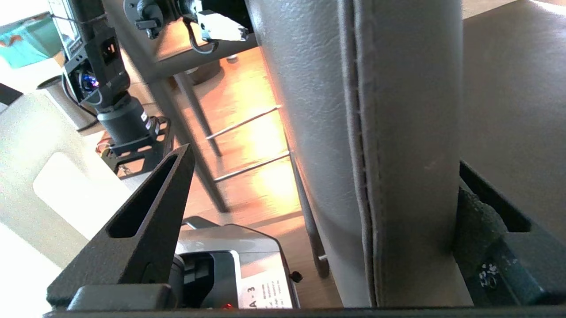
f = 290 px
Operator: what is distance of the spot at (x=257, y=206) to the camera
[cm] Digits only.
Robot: 100.8
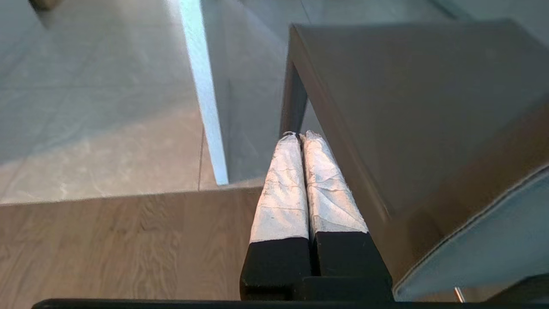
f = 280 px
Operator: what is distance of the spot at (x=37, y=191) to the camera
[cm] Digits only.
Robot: 86.5
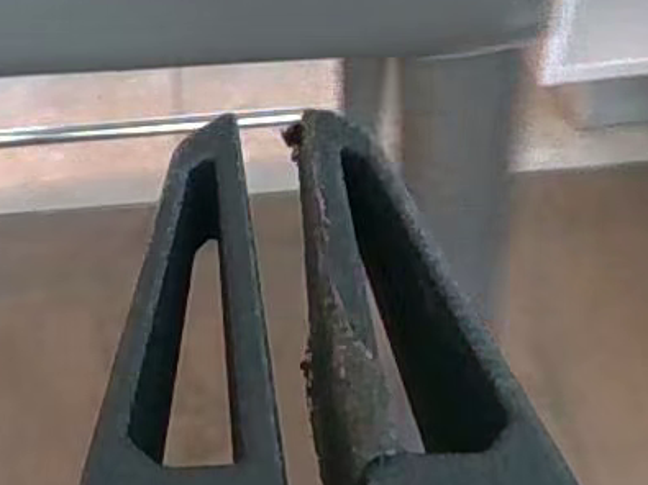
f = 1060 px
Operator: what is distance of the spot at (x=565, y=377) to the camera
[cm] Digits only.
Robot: 92.0
